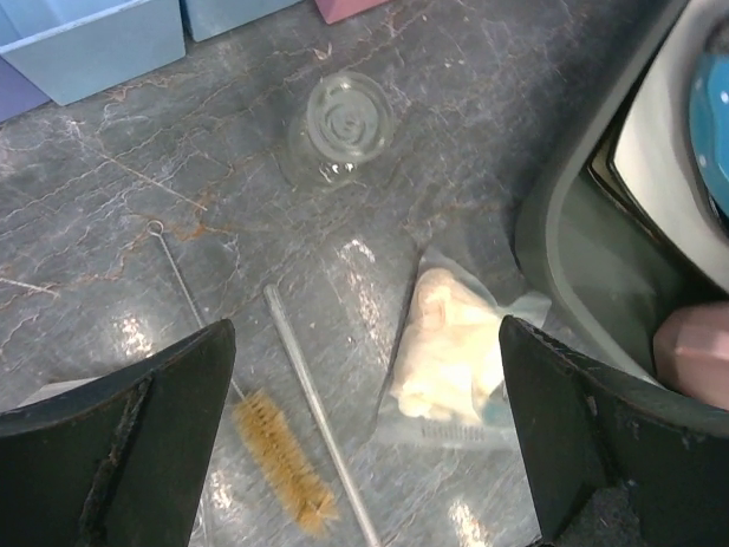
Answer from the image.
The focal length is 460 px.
Please give distance of the point at (x=496, y=243) from the point at (x=395, y=114).
(A) 61 millimetres
(B) 111 millimetres
(B)
Please give distance of the point at (x=62, y=407) from the point at (x=214, y=177).
(A) 113 millimetres
(B) 204 millimetres
(B)
Please give distance of the point at (x=461, y=370) from the point at (x=247, y=190).
(A) 77 millimetres
(B) 170 millimetres
(B)
